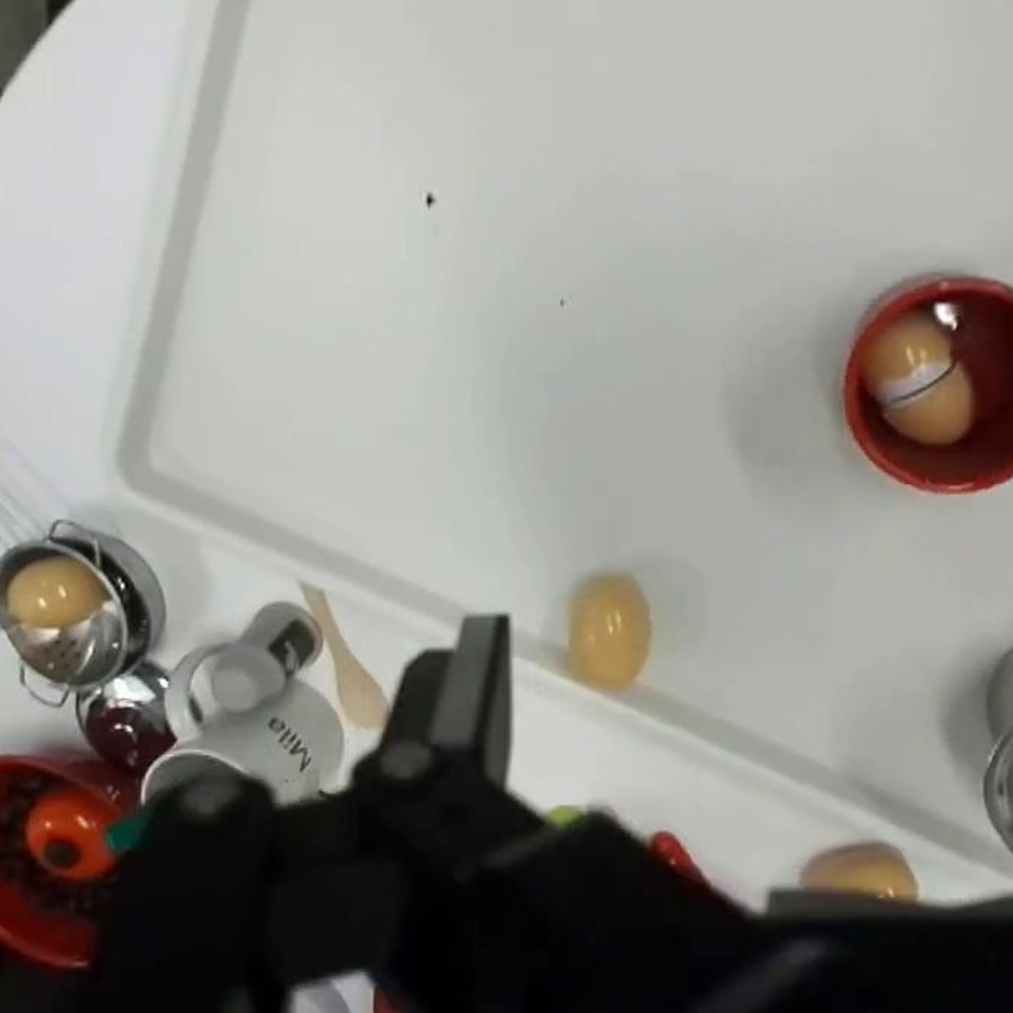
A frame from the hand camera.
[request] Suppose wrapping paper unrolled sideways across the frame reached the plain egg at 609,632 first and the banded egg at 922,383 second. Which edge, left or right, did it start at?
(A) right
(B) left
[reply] B
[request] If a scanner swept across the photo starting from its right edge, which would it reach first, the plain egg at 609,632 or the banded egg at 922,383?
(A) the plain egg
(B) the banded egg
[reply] B
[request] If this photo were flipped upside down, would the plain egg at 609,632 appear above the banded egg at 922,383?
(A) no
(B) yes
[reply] B
